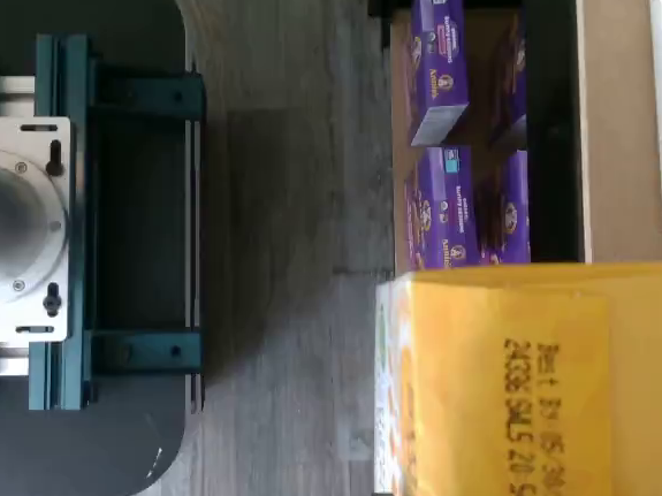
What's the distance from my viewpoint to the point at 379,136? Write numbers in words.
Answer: forty inches
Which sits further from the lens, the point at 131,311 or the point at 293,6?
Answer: the point at 293,6
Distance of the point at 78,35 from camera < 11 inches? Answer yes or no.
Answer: no
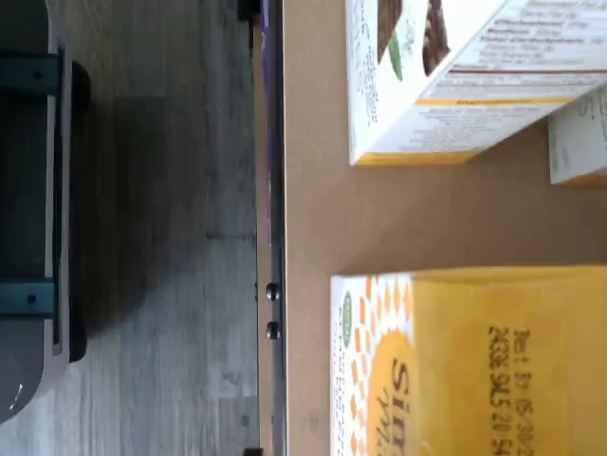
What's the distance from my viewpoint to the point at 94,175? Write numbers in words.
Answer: thirty-seven inches
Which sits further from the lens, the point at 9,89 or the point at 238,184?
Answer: the point at 238,184
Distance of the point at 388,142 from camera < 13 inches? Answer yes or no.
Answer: yes
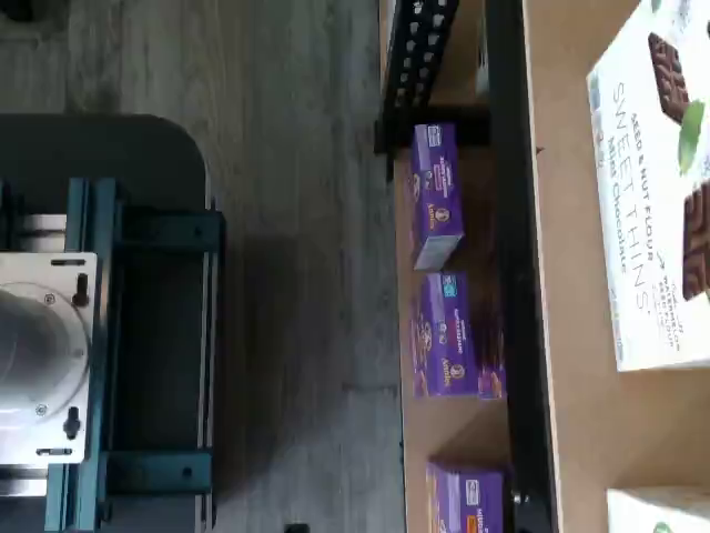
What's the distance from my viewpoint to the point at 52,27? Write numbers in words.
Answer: thirty-five inches
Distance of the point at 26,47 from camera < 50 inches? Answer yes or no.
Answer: yes
